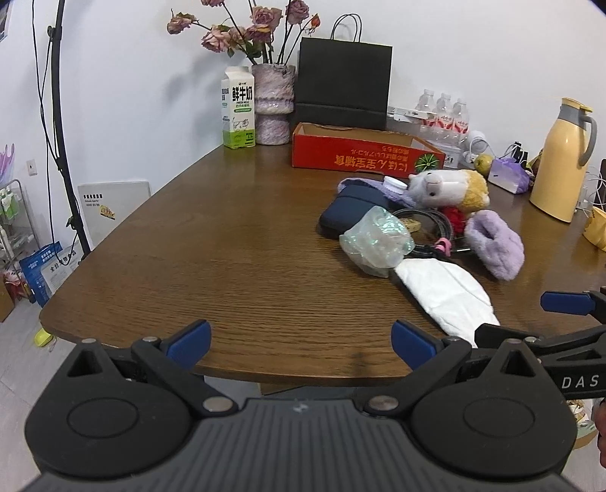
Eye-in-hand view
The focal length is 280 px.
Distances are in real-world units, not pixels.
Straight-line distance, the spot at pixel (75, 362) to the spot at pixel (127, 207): 116.7 cm.
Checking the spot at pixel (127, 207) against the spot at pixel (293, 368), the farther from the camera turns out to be the spot at pixel (127, 207).
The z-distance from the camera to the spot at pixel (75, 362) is 6.4 cm.
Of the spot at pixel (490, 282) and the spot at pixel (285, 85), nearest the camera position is the spot at pixel (490, 282).
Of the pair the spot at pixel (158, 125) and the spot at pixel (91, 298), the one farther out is the spot at pixel (158, 125).
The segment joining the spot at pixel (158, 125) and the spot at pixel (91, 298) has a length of 85.7 cm.
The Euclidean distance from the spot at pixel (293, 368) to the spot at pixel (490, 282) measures 24.0 cm.
